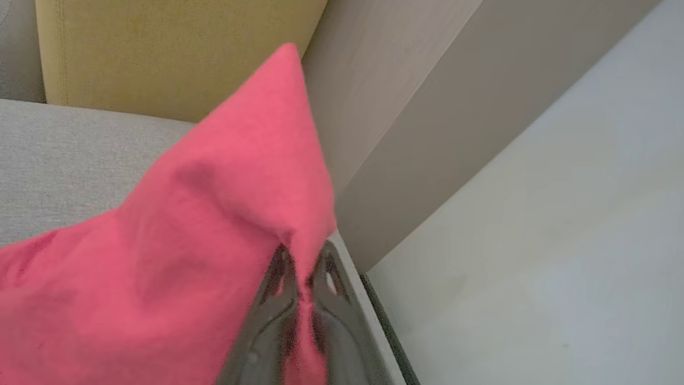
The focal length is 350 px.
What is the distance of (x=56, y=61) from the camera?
366 mm

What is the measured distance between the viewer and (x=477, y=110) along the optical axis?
43.6 centimetres

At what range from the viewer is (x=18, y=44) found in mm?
395

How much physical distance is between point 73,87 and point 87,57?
0.05 m

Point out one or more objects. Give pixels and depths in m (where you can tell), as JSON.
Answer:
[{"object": "pale wall panel", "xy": [448, 83], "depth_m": 0.379}, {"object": "garment", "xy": [165, 260]}]

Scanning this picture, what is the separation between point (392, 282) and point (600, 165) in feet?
1.36

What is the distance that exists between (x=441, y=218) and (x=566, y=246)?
0.20m

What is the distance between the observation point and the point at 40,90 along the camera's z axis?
0.42 meters

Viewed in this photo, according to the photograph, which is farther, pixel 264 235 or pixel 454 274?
pixel 454 274

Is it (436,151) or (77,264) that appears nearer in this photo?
(77,264)

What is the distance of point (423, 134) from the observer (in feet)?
1.42

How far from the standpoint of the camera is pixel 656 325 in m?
0.44

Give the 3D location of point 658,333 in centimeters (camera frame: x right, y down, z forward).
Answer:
(38.1, 17.0, 43.5)

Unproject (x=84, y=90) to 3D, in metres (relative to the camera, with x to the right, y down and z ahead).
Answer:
(-0.298, -0.120, 0.380)

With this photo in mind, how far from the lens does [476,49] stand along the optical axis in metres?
0.36

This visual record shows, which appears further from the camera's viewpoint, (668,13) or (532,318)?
(532,318)

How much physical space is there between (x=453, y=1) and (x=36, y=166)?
1.233 feet

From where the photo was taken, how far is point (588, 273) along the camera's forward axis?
1.600 feet
